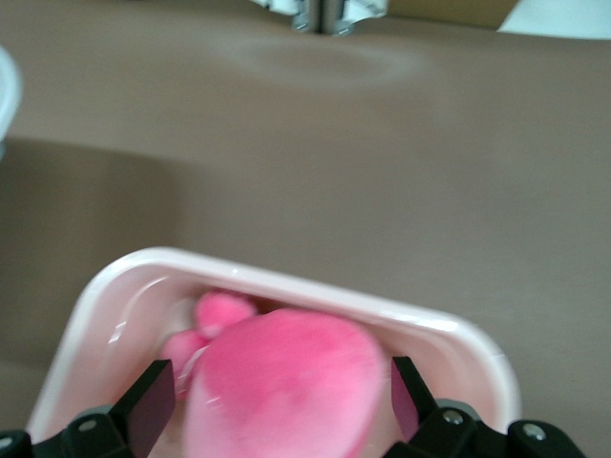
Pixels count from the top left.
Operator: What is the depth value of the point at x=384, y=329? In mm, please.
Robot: It's about 337 millimeters away.
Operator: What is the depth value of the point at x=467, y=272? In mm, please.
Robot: It's about 428 millimeters away.
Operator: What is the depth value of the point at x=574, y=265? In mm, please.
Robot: It's about 429 millimeters away.
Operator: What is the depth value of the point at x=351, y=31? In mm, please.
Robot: It's about 515 millimeters away.
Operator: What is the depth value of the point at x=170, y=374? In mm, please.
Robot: It's about 145 millimeters away.
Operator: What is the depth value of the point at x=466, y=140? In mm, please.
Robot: It's about 471 millimeters away.
